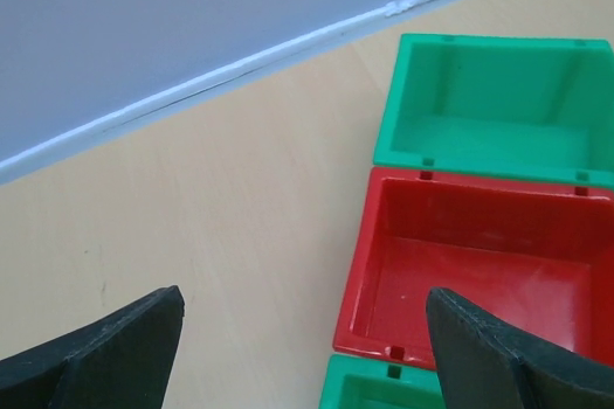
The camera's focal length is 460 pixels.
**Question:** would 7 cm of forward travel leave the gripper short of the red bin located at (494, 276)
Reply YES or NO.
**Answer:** YES

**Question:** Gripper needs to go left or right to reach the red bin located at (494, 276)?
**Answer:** Right

